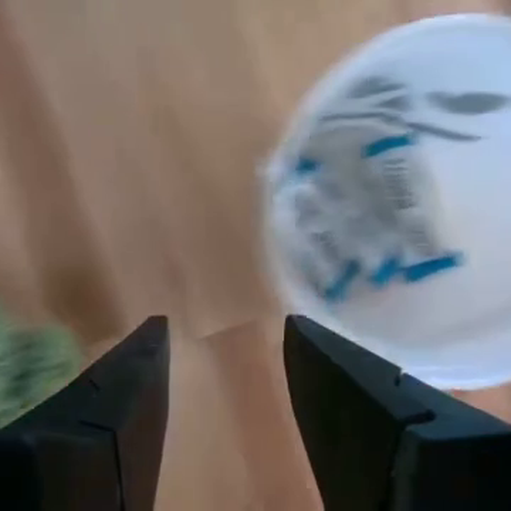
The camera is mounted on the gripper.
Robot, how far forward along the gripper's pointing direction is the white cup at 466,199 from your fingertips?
15.6 centimetres

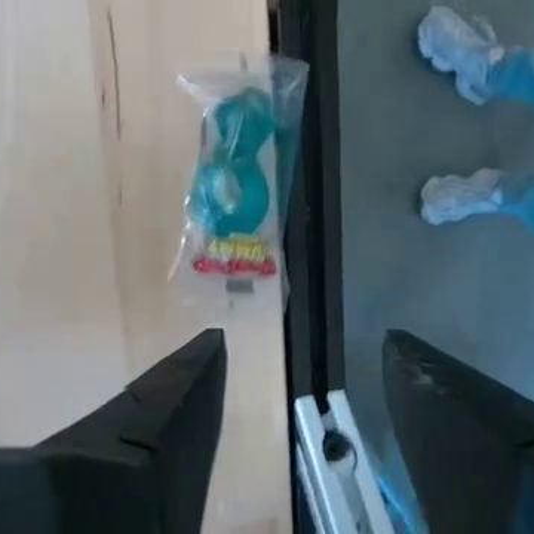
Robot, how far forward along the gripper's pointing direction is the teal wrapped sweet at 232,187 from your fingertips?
5.4 centimetres

